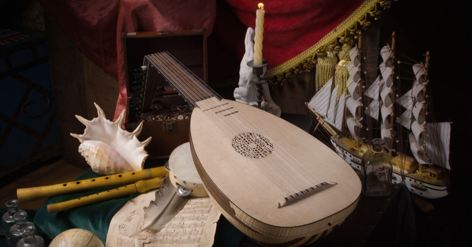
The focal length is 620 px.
Could you estimate how far the lit candle is from the camera? Round it. Answer: 6 feet
Estimate the distance from the camera to the ship hull. Round it. Answer: 6 feet
Quick one: the spot at x=226, y=88 nearer the lens than the spiny conch shell? Answer: no
Please tell me the depth of the gold tassel at x=343, y=72 as seen from the camera. Round it. Answer: 7 feet
Distance of the wooden flute at x=87, y=184 from camera < 3 feet? Answer: no
